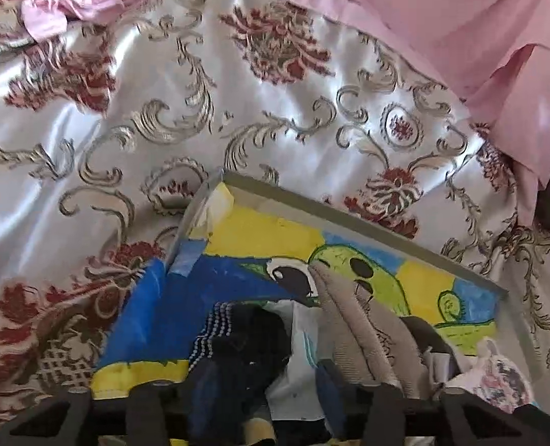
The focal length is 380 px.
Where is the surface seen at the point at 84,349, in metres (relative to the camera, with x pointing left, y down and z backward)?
(0.109, 0.070, -0.189)

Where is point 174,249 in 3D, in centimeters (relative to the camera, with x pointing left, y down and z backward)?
(6.6, 1.7, -24.4)

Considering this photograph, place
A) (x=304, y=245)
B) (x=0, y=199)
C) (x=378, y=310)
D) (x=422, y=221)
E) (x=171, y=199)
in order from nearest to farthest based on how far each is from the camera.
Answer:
(x=0, y=199), (x=378, y=310), (x=171, y=199), (x=304, y=245), (x=422, y=221)

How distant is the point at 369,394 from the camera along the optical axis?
92mm

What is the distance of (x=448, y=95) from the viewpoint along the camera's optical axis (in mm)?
550

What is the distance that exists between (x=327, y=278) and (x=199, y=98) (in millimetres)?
244

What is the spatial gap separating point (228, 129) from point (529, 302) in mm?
466

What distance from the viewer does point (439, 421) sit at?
0.259 ft

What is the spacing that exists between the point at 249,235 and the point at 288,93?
19.8 centimetres

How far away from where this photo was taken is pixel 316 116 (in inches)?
17.05

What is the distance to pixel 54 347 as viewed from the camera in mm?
179

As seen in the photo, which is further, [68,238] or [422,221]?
[422,221]

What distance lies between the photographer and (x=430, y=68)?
0.598 m

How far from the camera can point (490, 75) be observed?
0.680 m

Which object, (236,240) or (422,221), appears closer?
(236,240)

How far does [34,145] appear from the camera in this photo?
0.236 m

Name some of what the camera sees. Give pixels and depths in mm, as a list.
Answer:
- grey-rimmed tray [362, 225]: 367 mm

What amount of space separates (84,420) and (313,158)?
36.7 cm
